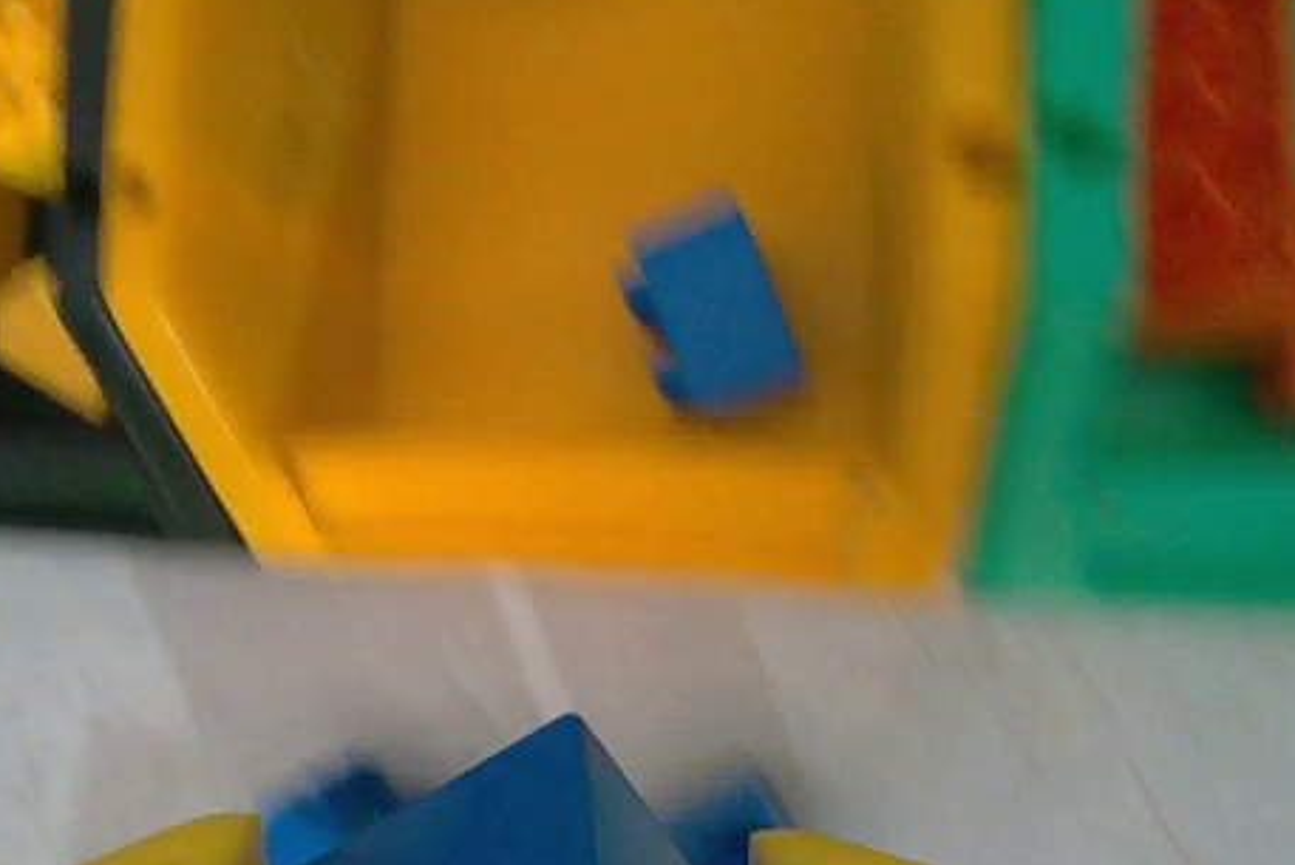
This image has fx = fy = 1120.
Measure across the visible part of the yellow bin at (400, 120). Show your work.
Real span: about 12.3 cm
Edges: (103, 182), (1021, 182)
Span in pixels = 1021 - 103 = 918 px
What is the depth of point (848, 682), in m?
0.206
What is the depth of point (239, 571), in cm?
24.3
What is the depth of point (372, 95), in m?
0.222
